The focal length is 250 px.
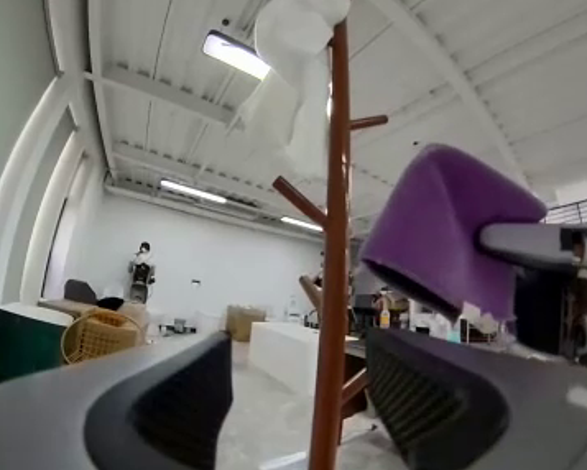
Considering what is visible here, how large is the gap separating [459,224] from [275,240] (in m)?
5.489

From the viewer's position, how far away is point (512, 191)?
164 millimetres

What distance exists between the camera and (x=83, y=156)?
2.925 m

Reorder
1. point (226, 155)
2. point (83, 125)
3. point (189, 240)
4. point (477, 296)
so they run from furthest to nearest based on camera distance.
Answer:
1. point (189, 240)
2. point (226, 155)
3. point (83, 125)
4. point (477, 296)

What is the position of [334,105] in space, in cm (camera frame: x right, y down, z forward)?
(6.5, -20.6, 36.0)

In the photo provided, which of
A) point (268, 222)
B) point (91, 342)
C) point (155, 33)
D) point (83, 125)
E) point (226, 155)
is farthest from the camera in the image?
point (268, 222)

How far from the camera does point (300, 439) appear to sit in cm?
148.0

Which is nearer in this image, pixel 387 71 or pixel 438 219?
pixel 438 219

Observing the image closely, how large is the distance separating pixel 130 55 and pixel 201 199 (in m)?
3.237

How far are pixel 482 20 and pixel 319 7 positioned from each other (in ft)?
6.062

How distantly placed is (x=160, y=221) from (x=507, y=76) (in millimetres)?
5509

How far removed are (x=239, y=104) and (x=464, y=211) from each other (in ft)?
8.849

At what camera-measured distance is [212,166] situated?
377.8 centimetres

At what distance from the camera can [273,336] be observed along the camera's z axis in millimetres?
2992

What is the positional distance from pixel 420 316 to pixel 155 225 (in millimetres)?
5314

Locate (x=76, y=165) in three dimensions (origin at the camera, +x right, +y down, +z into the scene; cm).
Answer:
(-268.8, -80.6, 241.9)

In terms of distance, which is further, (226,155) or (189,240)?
(189,240)

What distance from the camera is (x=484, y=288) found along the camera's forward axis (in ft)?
0.553

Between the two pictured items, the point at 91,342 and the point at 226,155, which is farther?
the point at 226,155

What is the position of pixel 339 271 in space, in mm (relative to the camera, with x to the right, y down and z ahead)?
(55, 45, 296)

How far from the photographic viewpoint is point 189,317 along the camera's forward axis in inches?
179.61

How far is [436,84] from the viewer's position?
1.794 metres

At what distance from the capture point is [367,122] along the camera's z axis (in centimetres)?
37.6
